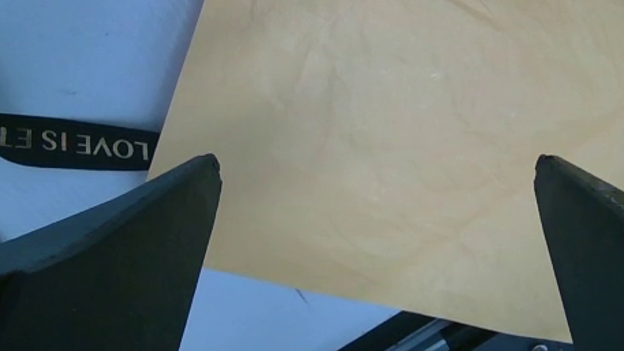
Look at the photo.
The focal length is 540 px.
* **remaining stroke from the gripper tips to the black ribbon @ (33, 141):** 66 millimeters.
* **sideways offset of the black ribbon @ (33, 141) from fingertips:** Left 164 millimeters.
